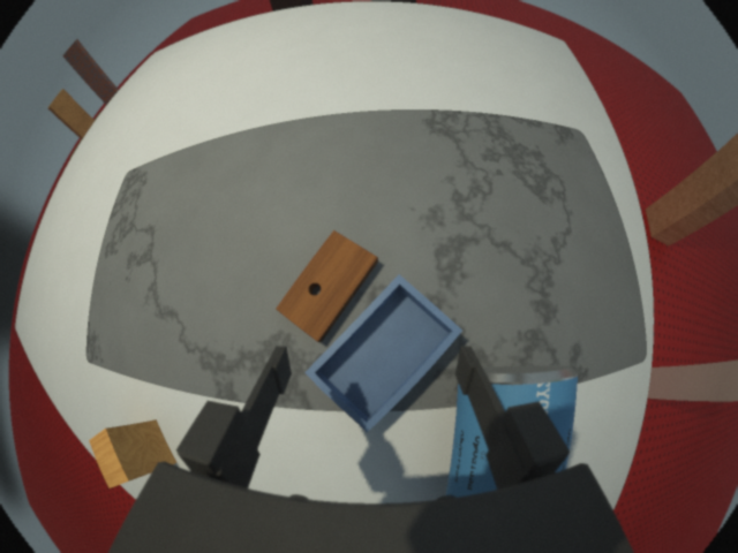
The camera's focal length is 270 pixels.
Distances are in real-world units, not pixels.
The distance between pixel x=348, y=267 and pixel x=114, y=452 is 246 mm.
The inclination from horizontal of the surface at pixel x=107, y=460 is 0 degrees.
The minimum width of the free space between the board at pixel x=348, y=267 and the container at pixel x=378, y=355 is 10 mm.
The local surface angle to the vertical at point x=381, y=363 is 90 degrees.
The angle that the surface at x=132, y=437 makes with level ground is 90 degrees.
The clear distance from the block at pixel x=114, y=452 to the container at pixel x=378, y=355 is 175 mm.
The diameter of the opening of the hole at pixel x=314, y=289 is 10 mm.
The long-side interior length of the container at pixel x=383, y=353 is 80 mm.
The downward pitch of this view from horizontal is 74 degrees.
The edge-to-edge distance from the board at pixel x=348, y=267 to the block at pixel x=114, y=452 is 177 mm.
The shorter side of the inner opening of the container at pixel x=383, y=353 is 46 mm.
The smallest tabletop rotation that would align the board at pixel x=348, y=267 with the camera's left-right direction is 55 degrees.
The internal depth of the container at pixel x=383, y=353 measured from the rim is 15 mm.
